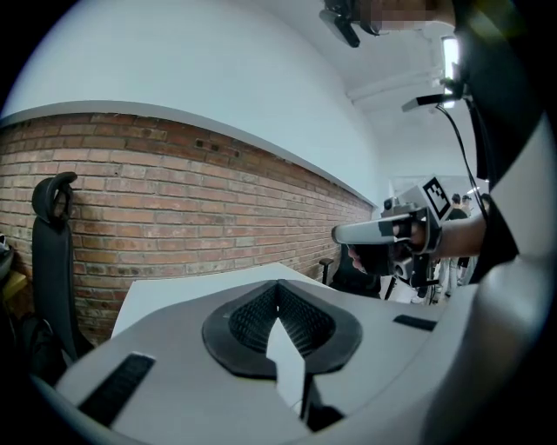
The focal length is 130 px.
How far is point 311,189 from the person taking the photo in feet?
3.30

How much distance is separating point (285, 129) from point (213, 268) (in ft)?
2.66

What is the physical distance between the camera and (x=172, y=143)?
410mm

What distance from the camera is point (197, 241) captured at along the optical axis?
52.4cm

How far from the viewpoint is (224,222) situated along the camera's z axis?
23.70 inches

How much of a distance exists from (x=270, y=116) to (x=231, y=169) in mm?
335

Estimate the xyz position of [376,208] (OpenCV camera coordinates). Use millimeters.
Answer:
(2122, -269, 2456)

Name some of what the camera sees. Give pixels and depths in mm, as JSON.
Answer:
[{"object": "brick wall", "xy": [174, 200], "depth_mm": 451}]

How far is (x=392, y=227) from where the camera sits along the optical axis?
138 mm

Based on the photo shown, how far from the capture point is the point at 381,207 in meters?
2.40

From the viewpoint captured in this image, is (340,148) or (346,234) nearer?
(346,234)

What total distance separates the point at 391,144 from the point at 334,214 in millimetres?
2738

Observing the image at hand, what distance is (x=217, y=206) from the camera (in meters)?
0.57

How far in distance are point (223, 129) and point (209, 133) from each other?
9.7 cm

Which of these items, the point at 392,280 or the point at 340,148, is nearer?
the point at 392,280

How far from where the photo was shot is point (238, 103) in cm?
44.1

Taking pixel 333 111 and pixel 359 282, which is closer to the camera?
pixel 333 111

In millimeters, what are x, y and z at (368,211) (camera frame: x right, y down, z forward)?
(1789, -178, 2307)
